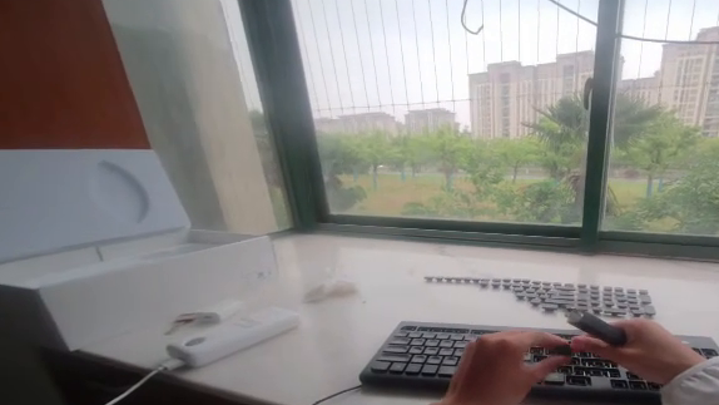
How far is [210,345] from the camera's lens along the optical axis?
1.938ft

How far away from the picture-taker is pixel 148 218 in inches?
38.64

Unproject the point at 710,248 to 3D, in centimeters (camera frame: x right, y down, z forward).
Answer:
(78.9, 12.2, 68.7)

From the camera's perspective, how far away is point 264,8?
1285mm

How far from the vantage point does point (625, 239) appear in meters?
0.790

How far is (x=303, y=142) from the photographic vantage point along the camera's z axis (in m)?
1.385

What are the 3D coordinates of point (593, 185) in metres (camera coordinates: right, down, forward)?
(0.536, -0.067, 0.819)

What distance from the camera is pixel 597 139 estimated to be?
80.7 cm

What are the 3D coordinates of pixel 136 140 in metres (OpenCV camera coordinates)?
(-0.420, -0.153, 1.034)

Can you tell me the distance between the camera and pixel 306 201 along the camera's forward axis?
1.439 m

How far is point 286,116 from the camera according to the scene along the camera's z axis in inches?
54.55

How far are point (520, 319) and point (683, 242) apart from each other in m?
0.553

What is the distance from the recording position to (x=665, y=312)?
1.544 ft
